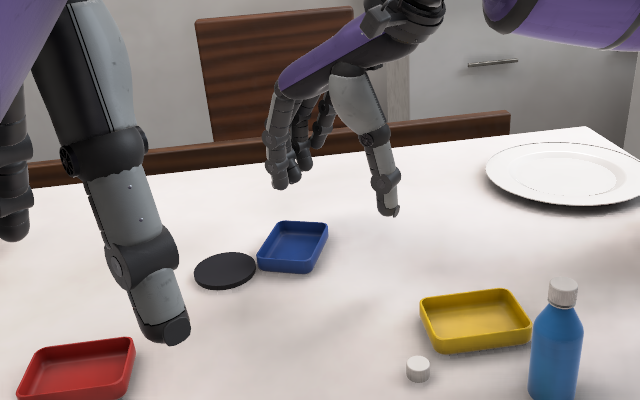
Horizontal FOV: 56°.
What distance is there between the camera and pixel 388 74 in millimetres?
2729

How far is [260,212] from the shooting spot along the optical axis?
99.6cm

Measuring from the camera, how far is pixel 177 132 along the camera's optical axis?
9.996 feet

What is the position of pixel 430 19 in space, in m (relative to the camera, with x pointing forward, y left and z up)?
(0.644, -0.118, 0.193)

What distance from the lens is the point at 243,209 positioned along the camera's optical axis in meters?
1.01

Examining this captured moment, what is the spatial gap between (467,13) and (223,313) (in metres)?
1.87

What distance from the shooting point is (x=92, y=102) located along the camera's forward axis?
0.976ft

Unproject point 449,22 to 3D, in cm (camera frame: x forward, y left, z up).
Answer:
(228.7, -49.1, 67.4)

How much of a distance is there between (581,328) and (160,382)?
43.0cm

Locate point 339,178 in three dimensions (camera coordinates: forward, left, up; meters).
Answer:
(1.094, -0.035, 0.039)

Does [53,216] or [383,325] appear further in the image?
[53,216]

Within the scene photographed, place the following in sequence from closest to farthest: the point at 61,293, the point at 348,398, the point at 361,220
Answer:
the point at 348,398
the point at 61,293
the point at 361,220

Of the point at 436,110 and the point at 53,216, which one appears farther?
the point at 436,110

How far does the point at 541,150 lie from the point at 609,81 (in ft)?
5.30

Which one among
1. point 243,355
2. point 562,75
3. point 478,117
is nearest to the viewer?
point 243,355

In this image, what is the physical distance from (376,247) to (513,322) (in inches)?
9.35

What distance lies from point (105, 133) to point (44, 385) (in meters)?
0.47

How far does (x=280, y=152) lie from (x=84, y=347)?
0.35 m

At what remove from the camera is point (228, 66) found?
5.837ft

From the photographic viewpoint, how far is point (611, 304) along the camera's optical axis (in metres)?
0.71

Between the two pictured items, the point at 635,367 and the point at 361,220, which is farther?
the point at 361,220

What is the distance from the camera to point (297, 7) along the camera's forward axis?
2.85 m

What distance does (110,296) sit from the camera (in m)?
0.81
